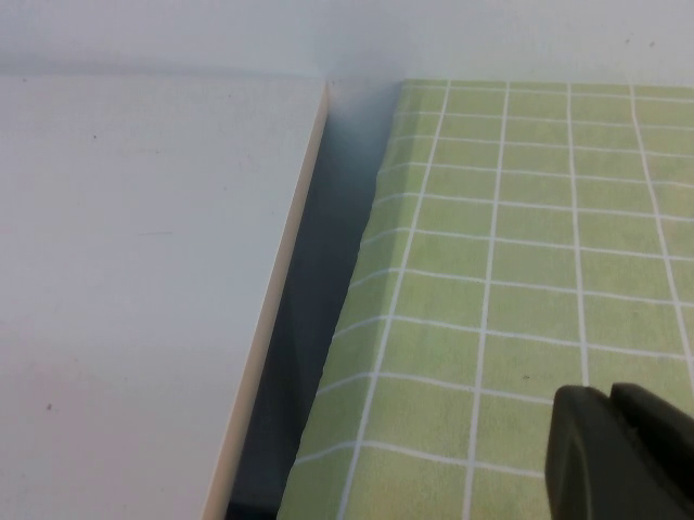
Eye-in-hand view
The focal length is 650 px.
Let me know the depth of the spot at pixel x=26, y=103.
55.6 centimeters.

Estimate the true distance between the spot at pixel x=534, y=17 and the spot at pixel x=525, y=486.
39.1 centimeters.

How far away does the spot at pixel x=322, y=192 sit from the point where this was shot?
65.2 centimeters.

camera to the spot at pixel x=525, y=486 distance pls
26.3 centimeters.

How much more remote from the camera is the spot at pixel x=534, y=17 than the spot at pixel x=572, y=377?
21.4 centimeters.

